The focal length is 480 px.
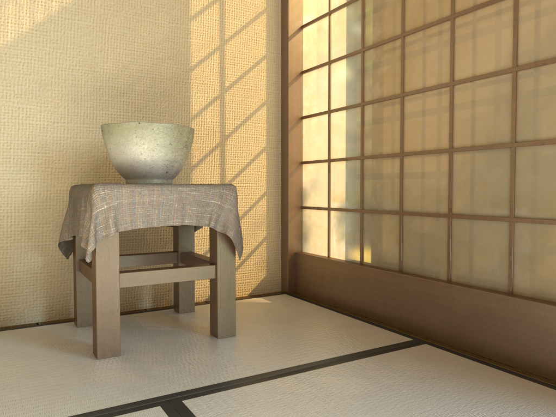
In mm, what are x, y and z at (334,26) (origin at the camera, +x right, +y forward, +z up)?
(284, 2435, 917)

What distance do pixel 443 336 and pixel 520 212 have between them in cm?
55

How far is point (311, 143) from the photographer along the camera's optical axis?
2.63 m

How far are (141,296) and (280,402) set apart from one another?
4.10 ft

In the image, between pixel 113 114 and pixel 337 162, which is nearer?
pixel 113 114

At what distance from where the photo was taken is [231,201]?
72.5 inches

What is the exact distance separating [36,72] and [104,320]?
1159 millimetres

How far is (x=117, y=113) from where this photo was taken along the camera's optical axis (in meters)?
2.26

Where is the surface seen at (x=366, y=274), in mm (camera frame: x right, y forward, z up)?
(400, 2196, -300)

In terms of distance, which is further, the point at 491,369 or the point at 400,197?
the point at 400,197

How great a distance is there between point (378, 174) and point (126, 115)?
1204 millimetres

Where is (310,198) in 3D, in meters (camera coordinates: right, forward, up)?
(0.18, 2.65, 0.05)

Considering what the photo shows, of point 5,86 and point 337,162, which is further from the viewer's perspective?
point 337,162

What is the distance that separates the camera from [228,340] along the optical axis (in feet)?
6.02

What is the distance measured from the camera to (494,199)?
168 cm

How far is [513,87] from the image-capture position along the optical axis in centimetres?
161

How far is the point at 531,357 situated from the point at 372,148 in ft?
3.54

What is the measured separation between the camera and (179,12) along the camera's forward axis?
2.39 m

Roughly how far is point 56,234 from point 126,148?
65cm

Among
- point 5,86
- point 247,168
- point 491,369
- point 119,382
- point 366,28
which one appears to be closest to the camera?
point 119,382

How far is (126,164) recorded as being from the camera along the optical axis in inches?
71.4

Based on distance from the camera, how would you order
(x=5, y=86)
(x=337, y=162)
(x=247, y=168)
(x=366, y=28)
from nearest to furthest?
(x=5, y=86) < (x=366, y=28) < (x=337, y=162) < (x=247, y=168)

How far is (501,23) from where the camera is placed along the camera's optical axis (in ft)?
5.40
